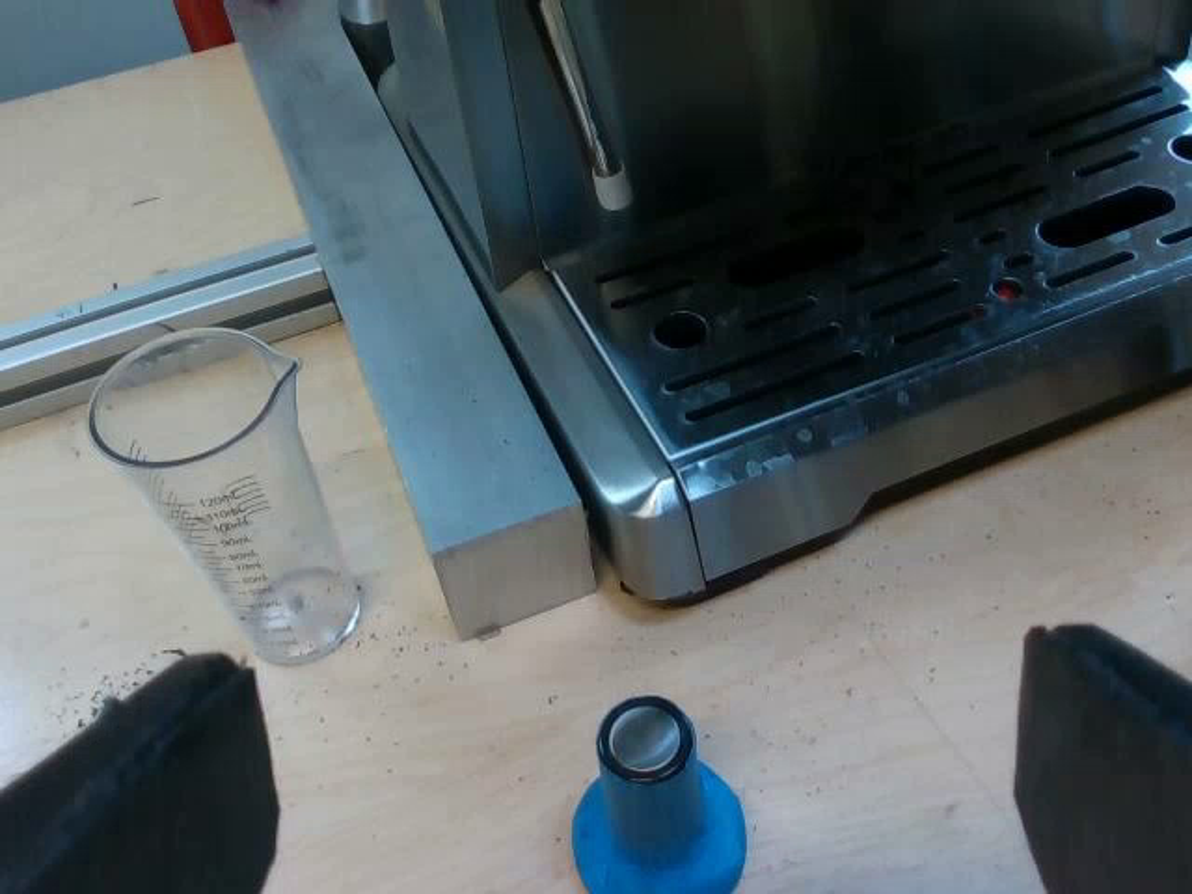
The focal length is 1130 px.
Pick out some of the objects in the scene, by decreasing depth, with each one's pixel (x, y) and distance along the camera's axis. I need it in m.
- grey metal bar: [51, 364], 0.467 m
- silver espresso machine: [757, 272], 0.417 m
- grey metal bar: [501, 520], 0.354 m
- clear plastic measuring cup: [203, 423], 0.339 m
- blue tamper: [654, 818], 0.284 m

